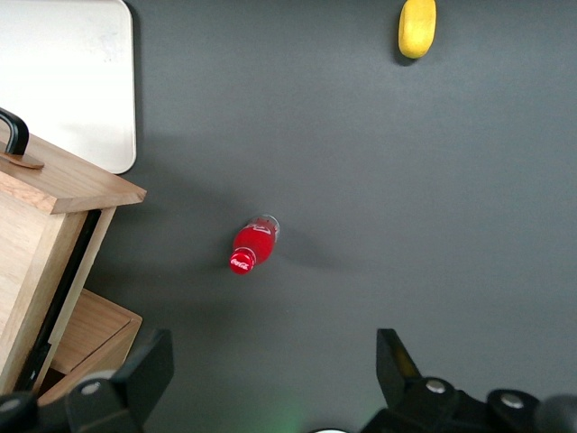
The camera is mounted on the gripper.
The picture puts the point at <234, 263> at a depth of 0.404 metres.
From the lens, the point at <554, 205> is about 0.561 metres away.
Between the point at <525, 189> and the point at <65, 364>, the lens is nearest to the point at <65, 364>.
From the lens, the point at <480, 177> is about 0.557 metres away.
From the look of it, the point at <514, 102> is 0.537 metres from the camera.
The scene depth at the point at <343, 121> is 0.551 metres.
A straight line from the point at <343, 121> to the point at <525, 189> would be 0.316 metres long.
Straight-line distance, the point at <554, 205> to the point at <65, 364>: 0.767 metres.
